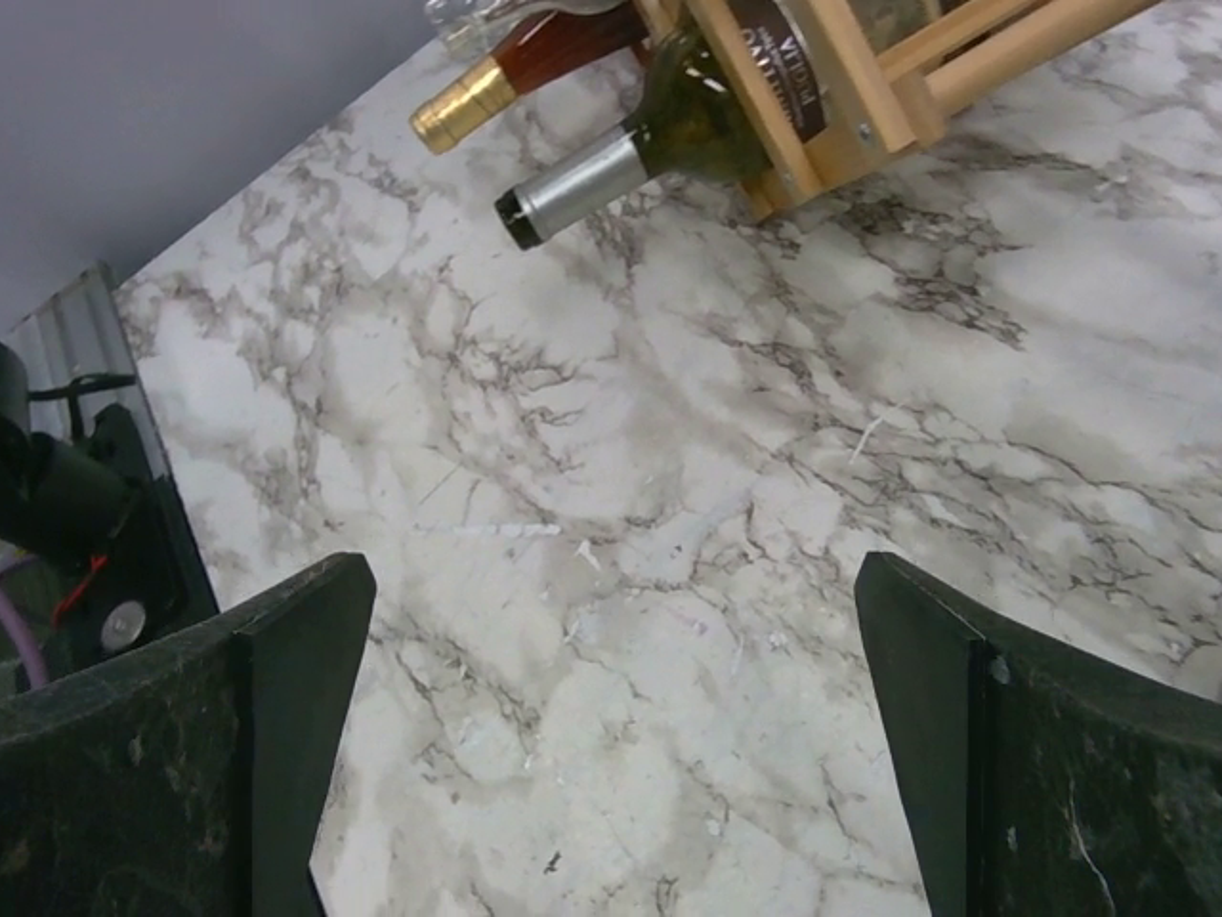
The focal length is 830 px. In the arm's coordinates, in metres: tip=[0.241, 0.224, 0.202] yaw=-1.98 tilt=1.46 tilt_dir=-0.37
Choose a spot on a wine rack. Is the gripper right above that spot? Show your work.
Wine rack: pixel (896, 90)
Spot straight below the gripper: (804, 786)
Offset right in the picture ~ 0.070 m
Offset up in the picture ~ 0.138 m
Picture right, in the arm's axes = (cos(yaw), sin(yaw)) = (cos(-1.98), sin(-1.98)) = (-0.398, -0.917)
Picture up, in the arm's axes = (-sin(yaw), cos(yaw)) = (0.917, -0.398)
Move = offset right * picture right + offset up * picture up = 0.070 * (-0.398, -0.917) + 0.138 * (0.917, -0.398) = (0.099, -0.119) m
New position = tip + move = (0.241, 0.224) + (0.099, -0.119) = (0.340, 0.105) m
Length of the move = sqrt(0.099**2 + (-0.119)**2) = 0.155 m
Lined up (within 0.02 m)? 0.155 >= 0.02, so no
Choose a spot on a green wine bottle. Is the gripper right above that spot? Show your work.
Green wine bottle: pixel (684, 134)
Spot straight below the gripper: (804, 786)
Offset right in the picture ~ -0.009 m
Offset up in the picture ~ 0.258 m
Picture right, in the arm's axes = (cos(yaw), sin(yaw)) = (cos(-1.98), sin(-1.98)) = (-0.398, -0.917)
Picture up, in the arm's axes = (-sin(yaw), cos(yaw)) = (0.917, -0.398)
Move = offset right * picture right + offset up * picture up = -0.009 * (-0.398, -0.917) + 0.258 * (0.917, -0.398) = (0.240, -0.094) m
New position = tip + move = (0.241, 0.224) + (0.240, -0.094) = (0.481, 0.130) m
Length of the move = sqrt(0.240**2 + (-0.094)**2) = 0.258 m
Lined up (within 0.02 m)? 0.258 >= 0.02, so no
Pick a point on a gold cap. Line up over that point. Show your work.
Gold cap: pixel (482, 94)
Spot straight below the gripper: (804, 786)
Offset right in the picture ~ -0.135 m
Offset up in the picture ~ 0.375 m
Picture right, in the arm's axes = (cos(yaw), sin(yaw)) = (cos(-1.98), sin(-1.98)) = (-0.398, -0.917)
Picture up, in the arm's axes = (-sin(yaw), cos(yaw)) = (0.917, -0.398)
Move = offset right * picture right + offset up * picture up = -0.135 * (-0.398, -0.917) + 0.375 * (0.917, -0.398) = (0.398, -0.025) m
New position = tip + move = (0.241, 0.224) + (0.398, -0.025) = (0.639, 0.199) m
Length of the move = sqrt(0.398**2 + (-0.025)**2) = 0.399 m
Lined up before the move (within 0.02 m)? 0.399 >= 0.02, so no
